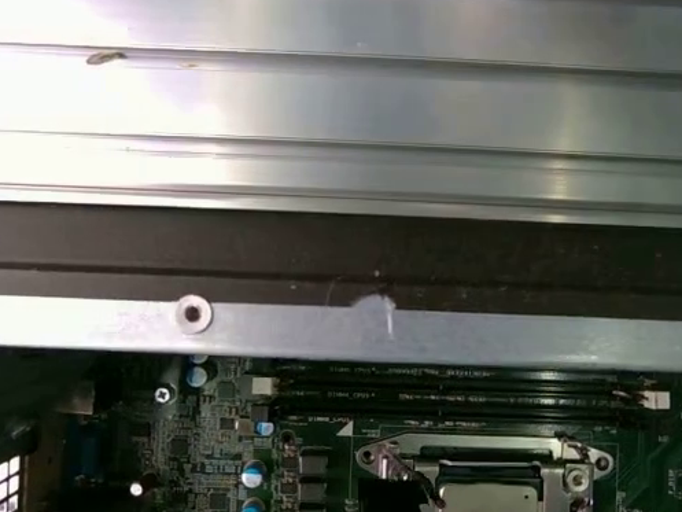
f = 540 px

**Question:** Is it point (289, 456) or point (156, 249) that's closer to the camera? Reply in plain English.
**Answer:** Point (156, 249), by the look of it.

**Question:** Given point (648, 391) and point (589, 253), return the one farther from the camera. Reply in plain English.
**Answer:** Point (648, 391) is further.

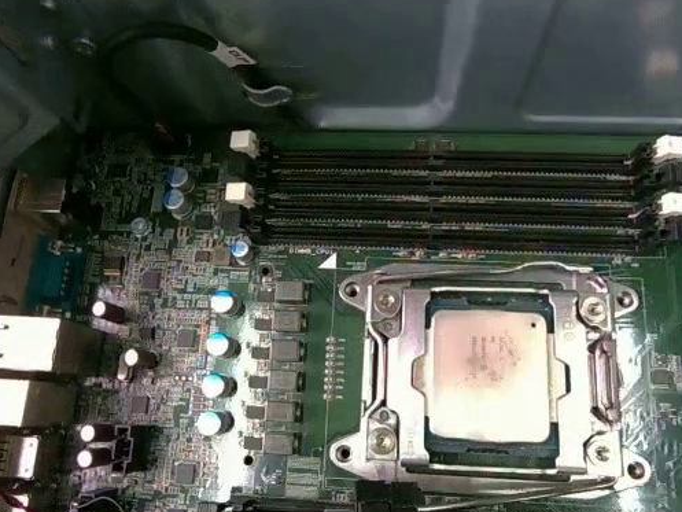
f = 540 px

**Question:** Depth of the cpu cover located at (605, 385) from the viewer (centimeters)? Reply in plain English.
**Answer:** The cpu cover located at (605, 385) sits about 17 cm away.

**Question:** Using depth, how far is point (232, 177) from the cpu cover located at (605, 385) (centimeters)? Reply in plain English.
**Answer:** Approximately 15 cm.

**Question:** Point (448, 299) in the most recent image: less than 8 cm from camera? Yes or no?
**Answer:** No.

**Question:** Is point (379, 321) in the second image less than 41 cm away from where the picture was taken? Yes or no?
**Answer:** Yes.

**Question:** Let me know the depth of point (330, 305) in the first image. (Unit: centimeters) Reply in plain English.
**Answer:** The depth is 7 cm.

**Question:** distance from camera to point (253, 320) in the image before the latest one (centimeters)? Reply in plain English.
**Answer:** Depth: 7 cm.

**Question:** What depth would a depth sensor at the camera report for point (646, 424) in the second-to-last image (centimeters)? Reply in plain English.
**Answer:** Close to 21 cm.

